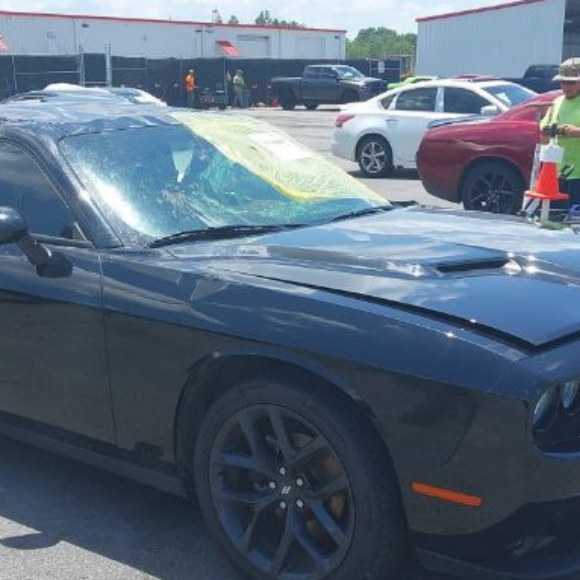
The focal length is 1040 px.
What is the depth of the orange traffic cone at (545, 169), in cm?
709.0
